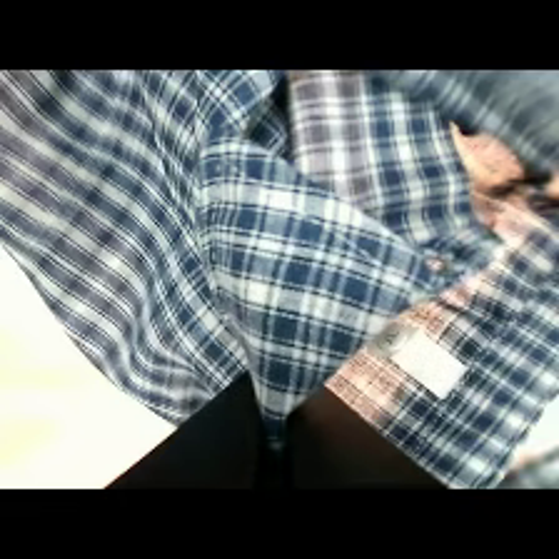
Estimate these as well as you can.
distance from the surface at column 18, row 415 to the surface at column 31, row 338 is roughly 4.1 cm
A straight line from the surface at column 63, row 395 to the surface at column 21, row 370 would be 2.2 cm long.
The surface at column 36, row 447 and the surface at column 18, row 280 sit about 8.3 cm from each other.
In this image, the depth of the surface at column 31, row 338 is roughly 26.8 cm.
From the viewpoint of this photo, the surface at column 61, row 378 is 27.3 cm away.
